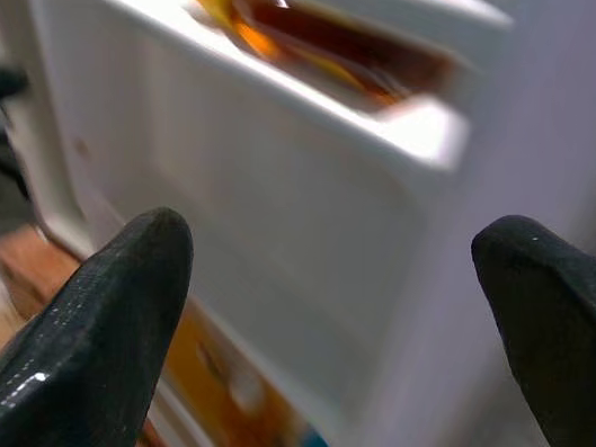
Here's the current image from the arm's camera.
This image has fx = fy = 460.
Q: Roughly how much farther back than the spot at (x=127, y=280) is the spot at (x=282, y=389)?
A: 23.9 centimetres
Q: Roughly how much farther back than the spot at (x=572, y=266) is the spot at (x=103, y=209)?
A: 34.4 centimetres
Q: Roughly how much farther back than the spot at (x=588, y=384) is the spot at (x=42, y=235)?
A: 82.9 centimetres
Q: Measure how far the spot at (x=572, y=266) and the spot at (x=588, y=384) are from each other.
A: 1.8 centimetres
